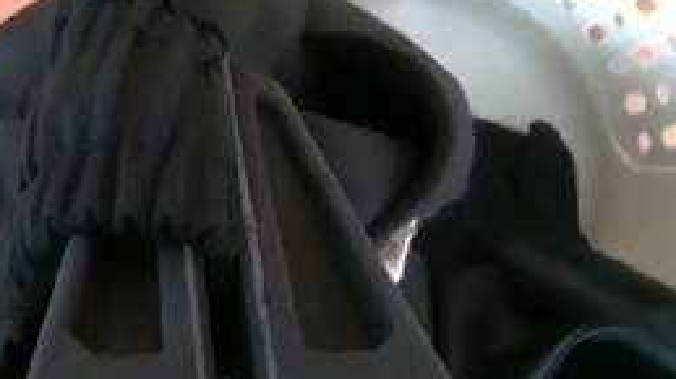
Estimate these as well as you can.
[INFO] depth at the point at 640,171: 718 mm
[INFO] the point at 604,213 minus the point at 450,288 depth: 254 mm
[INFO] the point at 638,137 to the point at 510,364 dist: 359 mm
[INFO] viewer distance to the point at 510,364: 421 mm
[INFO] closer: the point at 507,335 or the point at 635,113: the point at 507,335
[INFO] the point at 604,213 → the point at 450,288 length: 294 mm
